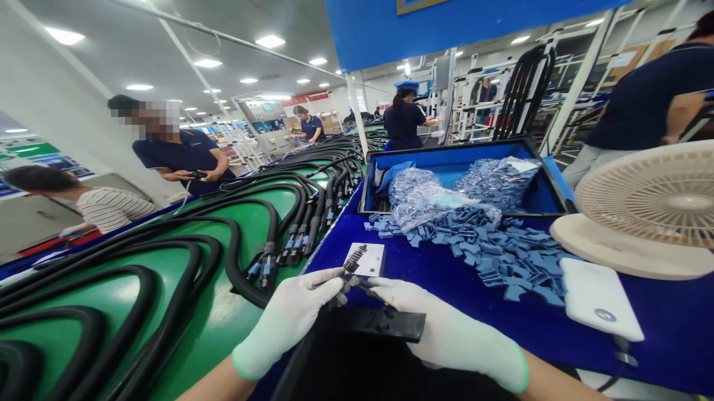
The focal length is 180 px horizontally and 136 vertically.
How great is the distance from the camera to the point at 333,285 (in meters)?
0.27

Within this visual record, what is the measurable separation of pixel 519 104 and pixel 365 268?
7.616ft

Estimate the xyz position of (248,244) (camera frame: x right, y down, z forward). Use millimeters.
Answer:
(-477, 247, 737)

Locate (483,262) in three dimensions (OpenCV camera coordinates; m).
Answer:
(0.270, 0.185, 0.389)

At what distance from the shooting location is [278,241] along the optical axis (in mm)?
658

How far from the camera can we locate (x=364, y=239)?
1.786 feet

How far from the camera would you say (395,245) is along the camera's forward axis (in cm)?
50.2

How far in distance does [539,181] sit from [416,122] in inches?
66.41

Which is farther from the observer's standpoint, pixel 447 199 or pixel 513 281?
pixel 447 199

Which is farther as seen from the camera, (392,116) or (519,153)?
(392,116)

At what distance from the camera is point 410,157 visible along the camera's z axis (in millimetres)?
905

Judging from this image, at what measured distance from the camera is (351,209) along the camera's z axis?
74.5 centimetres

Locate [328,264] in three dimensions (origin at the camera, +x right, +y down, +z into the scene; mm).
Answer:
(-92, 232, 481)

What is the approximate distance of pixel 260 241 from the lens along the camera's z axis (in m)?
0.73

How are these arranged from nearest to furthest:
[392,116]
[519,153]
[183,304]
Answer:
[183,304] → [519,153] → [392,116]

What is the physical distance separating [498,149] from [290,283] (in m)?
0.91

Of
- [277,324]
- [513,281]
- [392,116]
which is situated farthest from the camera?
[392,116]

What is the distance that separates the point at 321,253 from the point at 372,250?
0.18 metres

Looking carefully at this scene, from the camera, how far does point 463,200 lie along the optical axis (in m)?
0.56

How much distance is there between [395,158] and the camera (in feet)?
2.95

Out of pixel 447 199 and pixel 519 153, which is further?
pixel 519 153

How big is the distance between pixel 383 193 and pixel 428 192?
0.742 feet

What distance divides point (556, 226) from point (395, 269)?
427 millimetres
